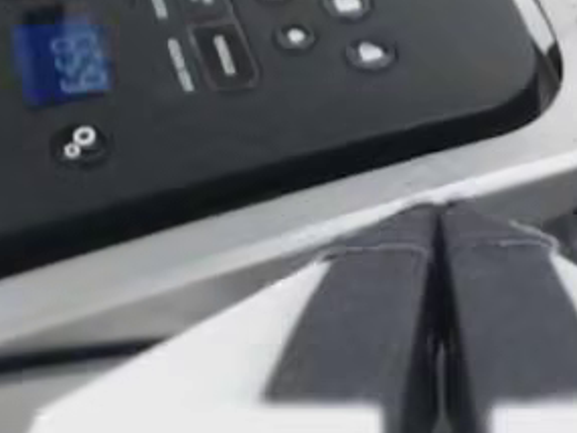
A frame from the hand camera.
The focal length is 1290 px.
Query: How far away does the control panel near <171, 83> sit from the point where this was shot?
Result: 253mm.
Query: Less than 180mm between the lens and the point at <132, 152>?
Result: No.
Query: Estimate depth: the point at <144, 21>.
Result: 266mm.
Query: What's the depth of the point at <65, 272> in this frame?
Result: 235mm.
